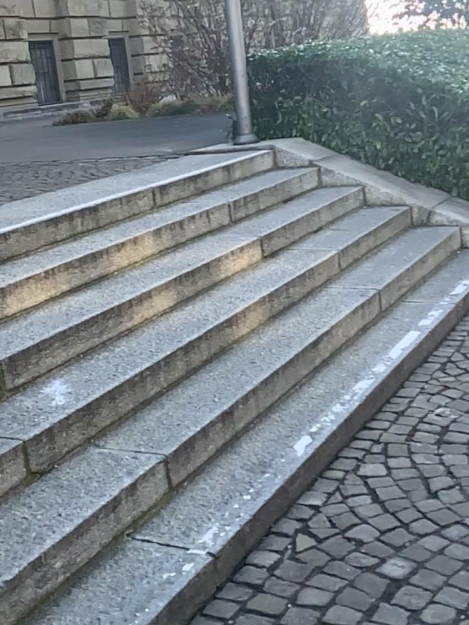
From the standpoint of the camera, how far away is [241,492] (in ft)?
11.1

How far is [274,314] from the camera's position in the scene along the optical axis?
16.0 ft

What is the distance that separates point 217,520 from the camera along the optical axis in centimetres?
319

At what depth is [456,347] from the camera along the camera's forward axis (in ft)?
16.1

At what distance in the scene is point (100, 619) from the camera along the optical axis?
2.73m

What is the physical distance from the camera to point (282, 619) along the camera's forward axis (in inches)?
111

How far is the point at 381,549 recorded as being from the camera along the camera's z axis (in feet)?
10.3

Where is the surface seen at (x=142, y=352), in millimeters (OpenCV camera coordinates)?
(-376, 161, 4103)

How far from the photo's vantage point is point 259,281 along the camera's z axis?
484cm

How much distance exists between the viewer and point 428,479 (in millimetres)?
3588
